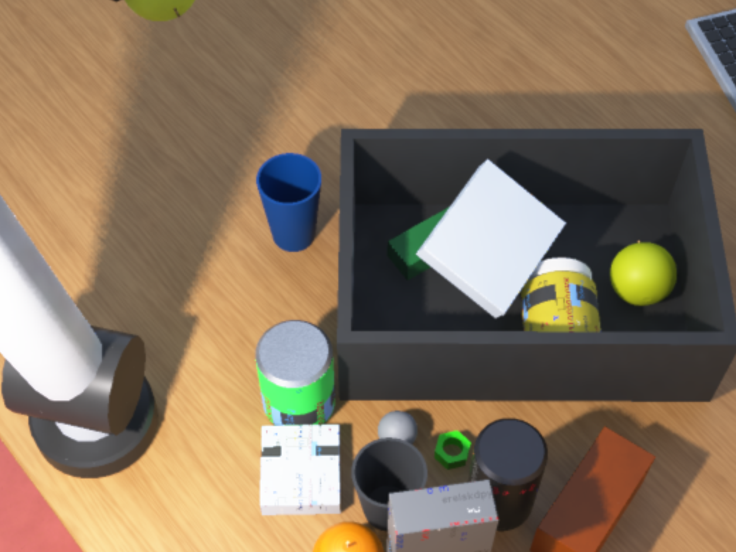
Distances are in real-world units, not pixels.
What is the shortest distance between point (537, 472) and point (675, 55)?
2.152 ft

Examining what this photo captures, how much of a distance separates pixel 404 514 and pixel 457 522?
0.147 feet

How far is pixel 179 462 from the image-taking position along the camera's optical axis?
47.51 inches

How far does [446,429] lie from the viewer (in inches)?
48.30

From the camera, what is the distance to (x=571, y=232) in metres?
1.354

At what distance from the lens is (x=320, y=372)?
1.139 metres

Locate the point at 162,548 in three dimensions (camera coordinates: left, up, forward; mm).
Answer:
(199, -264, 1158)

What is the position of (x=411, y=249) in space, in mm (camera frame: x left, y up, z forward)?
(-46, 28, 1306)

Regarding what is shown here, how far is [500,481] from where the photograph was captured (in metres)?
1.069

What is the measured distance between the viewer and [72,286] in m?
1.319

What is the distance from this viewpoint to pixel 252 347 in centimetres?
127.8

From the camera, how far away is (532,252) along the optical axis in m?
1.240

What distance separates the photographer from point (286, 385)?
1134mm

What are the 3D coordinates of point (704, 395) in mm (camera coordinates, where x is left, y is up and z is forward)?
(-341, -122, 1232)
